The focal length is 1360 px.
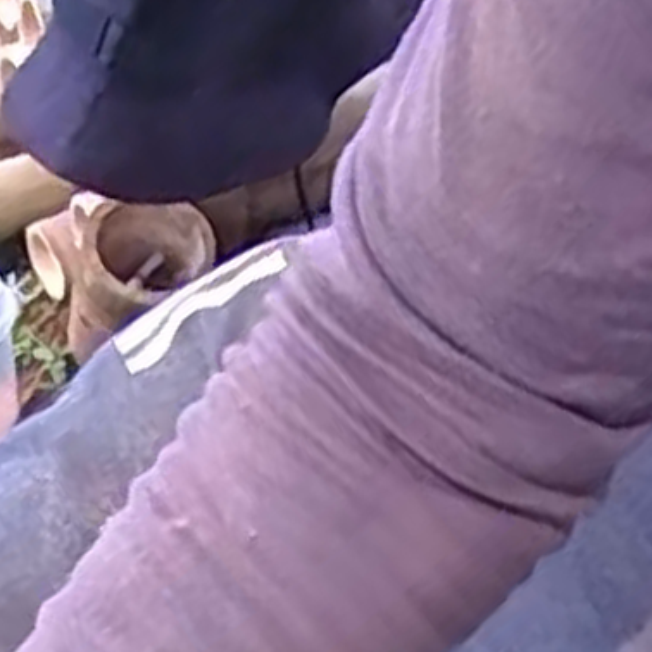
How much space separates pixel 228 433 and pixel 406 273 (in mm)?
61

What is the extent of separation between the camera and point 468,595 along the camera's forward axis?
1.160ft

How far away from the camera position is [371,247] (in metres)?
0.338

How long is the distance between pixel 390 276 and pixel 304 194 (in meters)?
0.573

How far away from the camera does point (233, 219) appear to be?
0.878 meters

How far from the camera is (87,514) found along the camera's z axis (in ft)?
1.821

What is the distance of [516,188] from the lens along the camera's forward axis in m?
0.306

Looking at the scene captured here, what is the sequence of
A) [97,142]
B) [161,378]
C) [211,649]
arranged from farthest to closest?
[97,142]
[161,378]
[211,649]

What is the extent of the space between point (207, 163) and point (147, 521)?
1.374 feet

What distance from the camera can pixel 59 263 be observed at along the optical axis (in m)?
0.957

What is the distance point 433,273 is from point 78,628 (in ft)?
0.392

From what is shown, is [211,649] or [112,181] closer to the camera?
[211,649]

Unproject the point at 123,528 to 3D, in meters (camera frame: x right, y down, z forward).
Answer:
(-0.051, 0.051, 0.337)

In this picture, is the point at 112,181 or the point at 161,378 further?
the point at 112,181

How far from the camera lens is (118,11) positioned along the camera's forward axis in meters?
0.677

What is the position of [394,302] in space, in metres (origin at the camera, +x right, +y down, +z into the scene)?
(0.017, -0.006, 0.338)

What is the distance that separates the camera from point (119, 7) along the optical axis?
2.219 ft

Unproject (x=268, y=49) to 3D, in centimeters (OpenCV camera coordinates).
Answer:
(-3.1, -14.7, 72.5)

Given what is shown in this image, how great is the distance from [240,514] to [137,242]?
542 millimetres

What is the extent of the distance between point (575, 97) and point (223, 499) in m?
0.126

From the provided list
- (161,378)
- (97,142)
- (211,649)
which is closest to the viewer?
(211,649)

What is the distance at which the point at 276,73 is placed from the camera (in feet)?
2.414
